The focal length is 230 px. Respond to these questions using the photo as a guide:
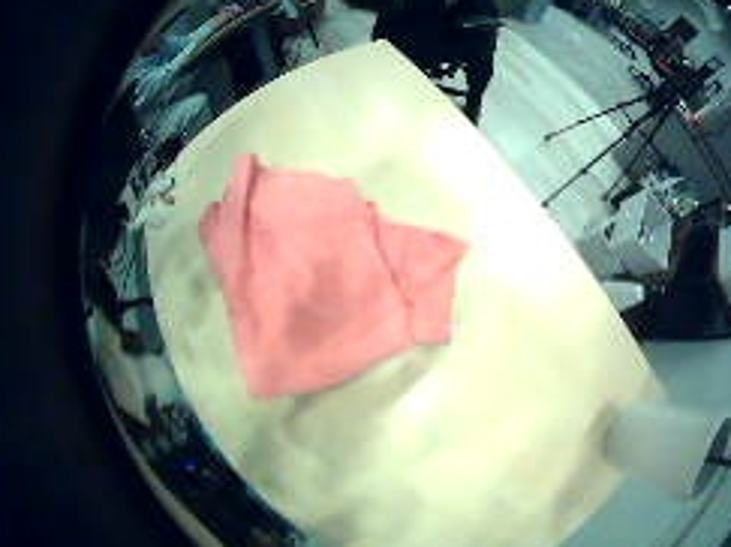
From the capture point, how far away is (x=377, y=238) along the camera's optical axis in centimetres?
33.0

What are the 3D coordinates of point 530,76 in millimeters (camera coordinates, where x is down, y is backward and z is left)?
(-1745, -1140, -1165)

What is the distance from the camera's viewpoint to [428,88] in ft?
1.271

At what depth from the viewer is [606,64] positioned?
1.076 m

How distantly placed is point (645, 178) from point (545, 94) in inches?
43.74

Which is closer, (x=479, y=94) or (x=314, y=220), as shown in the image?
(x=314, y=220)

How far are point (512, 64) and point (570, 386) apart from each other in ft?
7.857

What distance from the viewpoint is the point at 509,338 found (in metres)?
0.282

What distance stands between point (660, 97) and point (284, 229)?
2136mm

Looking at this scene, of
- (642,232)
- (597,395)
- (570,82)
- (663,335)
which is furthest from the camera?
(570,82)

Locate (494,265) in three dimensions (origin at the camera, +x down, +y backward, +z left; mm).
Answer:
(-10, -303, -190)

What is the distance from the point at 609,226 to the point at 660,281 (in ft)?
1.552

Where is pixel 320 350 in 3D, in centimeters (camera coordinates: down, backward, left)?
(9.5, -30.5, 6.2)

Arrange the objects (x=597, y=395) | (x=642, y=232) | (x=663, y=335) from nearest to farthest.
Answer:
(x=597, y=395)
(x=663, y=335)
(x=642, y=232)

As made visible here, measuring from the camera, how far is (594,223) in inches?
34.14

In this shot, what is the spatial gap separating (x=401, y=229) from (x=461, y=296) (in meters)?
0.129

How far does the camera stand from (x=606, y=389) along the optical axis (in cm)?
22.2

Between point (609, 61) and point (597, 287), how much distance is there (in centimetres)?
448.2

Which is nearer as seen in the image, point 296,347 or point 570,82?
point 296,347

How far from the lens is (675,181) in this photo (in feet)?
1.209

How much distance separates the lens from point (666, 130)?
0.358m

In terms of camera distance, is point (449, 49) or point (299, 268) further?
point (449, 49)

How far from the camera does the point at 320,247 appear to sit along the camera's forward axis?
328 mm
